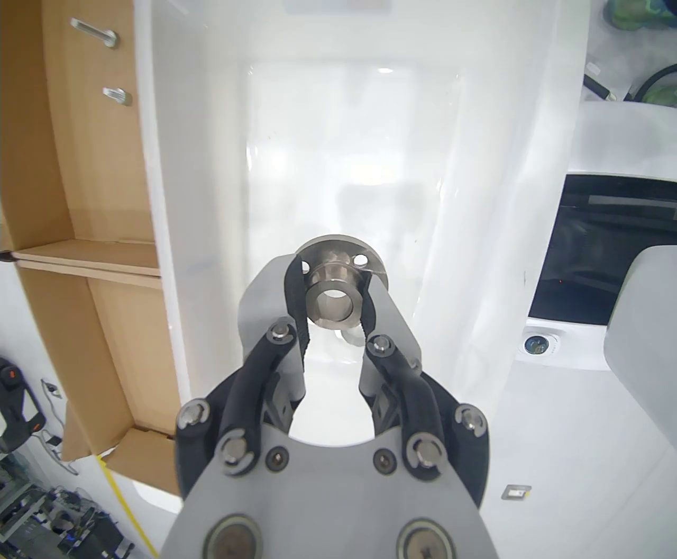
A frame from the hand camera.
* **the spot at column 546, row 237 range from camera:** 20cm
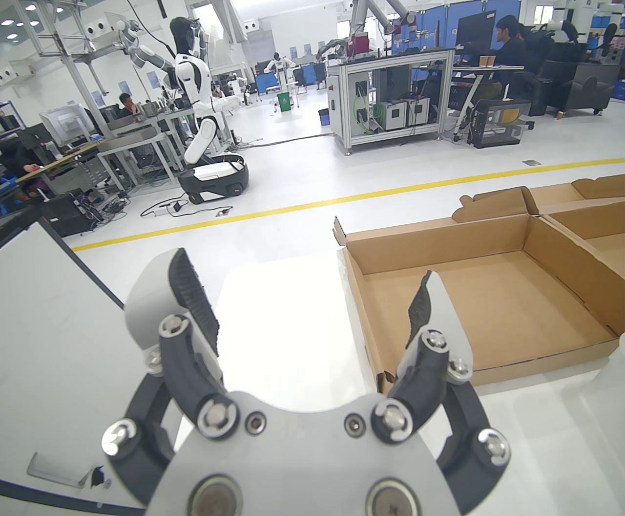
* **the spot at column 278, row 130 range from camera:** 427cm
